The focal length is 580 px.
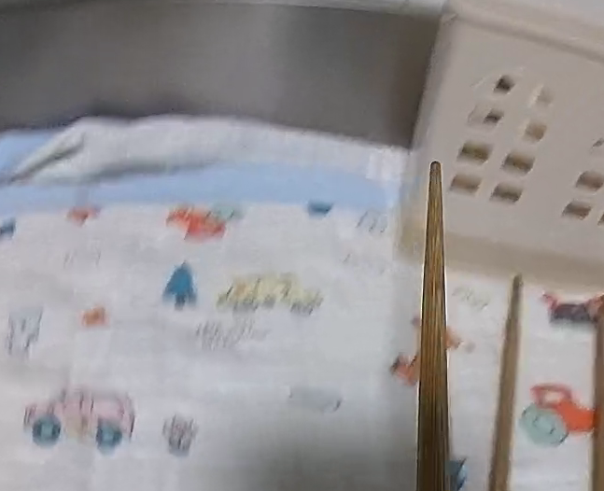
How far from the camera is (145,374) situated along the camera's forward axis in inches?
9.55

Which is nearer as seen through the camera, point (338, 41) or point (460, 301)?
point (460, 301)

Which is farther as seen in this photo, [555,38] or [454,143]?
[454,143]

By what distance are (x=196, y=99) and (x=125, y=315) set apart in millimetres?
165

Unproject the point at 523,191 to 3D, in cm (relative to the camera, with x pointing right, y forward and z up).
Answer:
(11.1, 27.9, 3.0)

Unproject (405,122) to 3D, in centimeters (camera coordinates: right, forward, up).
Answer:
(6.7, 38.2, 8.5)

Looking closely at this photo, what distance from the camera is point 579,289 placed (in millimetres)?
305

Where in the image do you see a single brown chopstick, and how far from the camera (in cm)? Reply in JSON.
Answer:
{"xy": [434, 426], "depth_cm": 13.4}

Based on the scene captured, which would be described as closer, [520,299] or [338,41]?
[520,299]

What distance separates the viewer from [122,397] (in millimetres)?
233

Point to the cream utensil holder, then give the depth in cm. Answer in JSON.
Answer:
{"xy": [579, 146], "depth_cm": 25.6}

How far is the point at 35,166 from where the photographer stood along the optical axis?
1.196 ft

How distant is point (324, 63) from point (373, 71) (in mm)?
32

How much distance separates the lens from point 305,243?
1.057ft

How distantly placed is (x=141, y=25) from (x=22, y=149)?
4.49 inches

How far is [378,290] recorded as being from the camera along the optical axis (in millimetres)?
294

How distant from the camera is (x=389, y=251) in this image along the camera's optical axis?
322 millimetres

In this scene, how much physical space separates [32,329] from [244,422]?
12.2 cm

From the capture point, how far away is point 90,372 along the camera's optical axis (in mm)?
242
